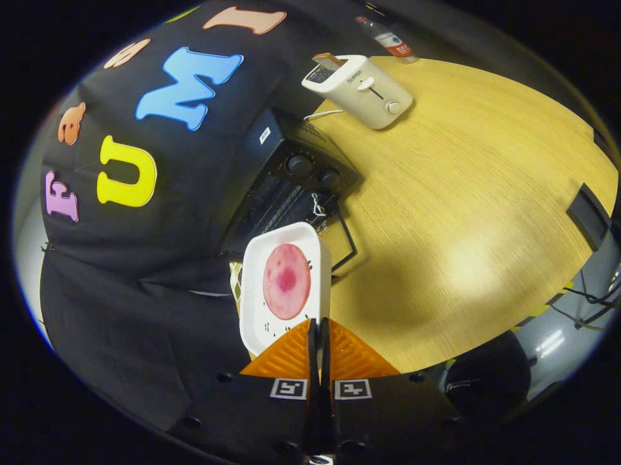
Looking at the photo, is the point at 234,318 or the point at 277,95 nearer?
the point at 277,95

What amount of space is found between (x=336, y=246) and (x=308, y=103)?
1.938ft

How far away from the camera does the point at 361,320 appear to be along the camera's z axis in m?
0.31

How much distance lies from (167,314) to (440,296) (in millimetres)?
844

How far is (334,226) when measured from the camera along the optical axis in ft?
1.42

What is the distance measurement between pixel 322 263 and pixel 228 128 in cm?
67.1

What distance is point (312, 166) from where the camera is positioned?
31.6cm

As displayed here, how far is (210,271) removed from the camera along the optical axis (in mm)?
865

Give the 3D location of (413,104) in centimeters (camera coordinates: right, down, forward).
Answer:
(21.6, -32.3, 32.6)

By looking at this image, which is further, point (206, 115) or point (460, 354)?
point (206, 115)

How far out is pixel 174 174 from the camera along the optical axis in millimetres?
606

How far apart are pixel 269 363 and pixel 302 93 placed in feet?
2.60

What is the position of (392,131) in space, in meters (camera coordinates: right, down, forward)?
(0.168, -0.248, 0.366)

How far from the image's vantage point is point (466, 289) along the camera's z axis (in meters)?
0.19

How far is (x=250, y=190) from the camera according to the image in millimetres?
318

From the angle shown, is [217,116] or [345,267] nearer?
[345,267]

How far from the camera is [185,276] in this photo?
2.607 ft
